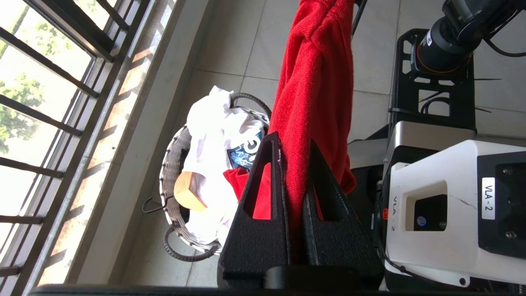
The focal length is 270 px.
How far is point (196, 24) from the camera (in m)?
1.148
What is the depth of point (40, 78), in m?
0.689
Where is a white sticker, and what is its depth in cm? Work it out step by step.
Pixel: (488, 198)
Endpoints: (488, 177), (488, 219)
Span in the image = 219 - 177 = 42 px
Physical span ≈ 4.1 cm
Depth = focal length × physical span / span in the image = 270 × 4.1 / 42 = 26.4 cm
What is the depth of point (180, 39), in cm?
105.1
